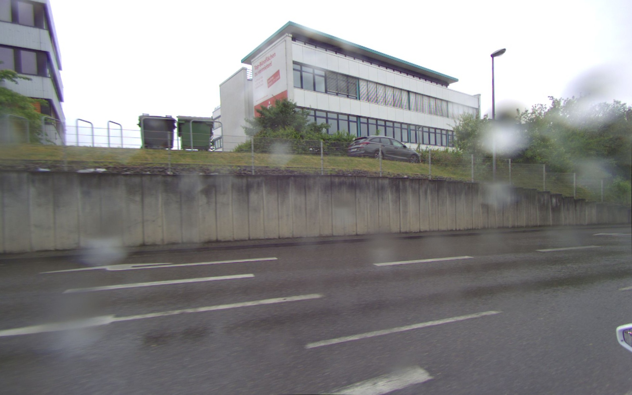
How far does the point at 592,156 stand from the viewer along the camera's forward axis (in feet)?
77.3

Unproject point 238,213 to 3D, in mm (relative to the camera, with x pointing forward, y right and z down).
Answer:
(10317, -2545, 427)

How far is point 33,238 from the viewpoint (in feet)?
26.8

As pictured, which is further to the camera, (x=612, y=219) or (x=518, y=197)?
(x=612, y=219)

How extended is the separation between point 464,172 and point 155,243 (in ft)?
47.5

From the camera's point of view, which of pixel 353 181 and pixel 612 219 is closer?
pixel 353 181

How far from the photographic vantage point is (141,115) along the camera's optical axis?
11569mm

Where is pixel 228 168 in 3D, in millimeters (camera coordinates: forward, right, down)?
(10548, -2907, -974)

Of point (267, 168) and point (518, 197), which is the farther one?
point (518, 197)

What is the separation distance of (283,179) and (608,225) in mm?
18169

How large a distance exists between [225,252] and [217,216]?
44.1 inches

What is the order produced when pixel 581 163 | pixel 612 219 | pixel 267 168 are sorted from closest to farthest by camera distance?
pixel 267 168 < pixel 612 219 < pixel 581 163

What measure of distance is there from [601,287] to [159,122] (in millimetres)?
13216

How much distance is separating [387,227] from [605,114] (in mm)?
22137

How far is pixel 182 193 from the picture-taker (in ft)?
31.5

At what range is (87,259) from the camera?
27.9 feet

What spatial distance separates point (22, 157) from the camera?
9.08 metres

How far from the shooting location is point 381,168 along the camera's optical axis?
14.1 metres

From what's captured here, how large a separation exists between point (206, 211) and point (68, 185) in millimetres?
3486

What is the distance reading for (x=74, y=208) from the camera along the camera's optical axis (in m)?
8.53

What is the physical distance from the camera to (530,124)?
21.3m

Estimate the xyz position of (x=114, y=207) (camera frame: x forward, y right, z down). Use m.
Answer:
(8.91, -5.62, 0.21)

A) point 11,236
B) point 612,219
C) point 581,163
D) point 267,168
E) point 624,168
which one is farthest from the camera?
point 624,168
